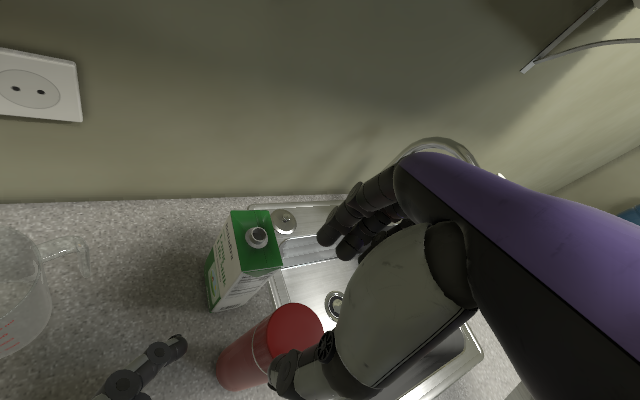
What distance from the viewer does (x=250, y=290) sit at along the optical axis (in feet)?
1.416

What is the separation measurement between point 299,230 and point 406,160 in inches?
19.73

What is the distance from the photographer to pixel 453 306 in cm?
11.5

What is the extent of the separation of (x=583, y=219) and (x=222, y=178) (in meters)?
0.558

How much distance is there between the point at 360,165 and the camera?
0.727 metres

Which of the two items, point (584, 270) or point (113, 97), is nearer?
point (584, 270)

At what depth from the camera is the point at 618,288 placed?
68 millimetres

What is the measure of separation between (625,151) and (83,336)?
9.111ft

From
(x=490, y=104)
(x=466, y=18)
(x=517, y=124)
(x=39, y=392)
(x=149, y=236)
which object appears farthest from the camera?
(x=517, y=124)

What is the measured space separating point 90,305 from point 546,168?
1.871m

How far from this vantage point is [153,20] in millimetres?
298

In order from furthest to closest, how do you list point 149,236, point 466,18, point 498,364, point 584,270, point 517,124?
point 517,124, point 498,364, point 149,236, point 466,18, point 584,270

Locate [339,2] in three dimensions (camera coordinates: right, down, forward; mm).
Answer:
(24, -247, 351)

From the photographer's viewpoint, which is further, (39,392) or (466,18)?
(466,18)

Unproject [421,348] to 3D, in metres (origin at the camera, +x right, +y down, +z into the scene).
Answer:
(0.046, 0.067, 0.126)

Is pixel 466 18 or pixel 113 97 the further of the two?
pixel 466 18

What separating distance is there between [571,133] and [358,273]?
4.653 ft

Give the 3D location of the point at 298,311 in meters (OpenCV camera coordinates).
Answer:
(-0.024, 0.126, 0.317)

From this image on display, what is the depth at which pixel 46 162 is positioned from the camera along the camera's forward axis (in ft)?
1.298

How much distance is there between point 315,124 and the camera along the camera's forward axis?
530 mm

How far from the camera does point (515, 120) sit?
0.830m

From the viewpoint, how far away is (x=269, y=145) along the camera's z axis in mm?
534

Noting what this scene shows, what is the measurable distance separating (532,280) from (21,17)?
427 mm
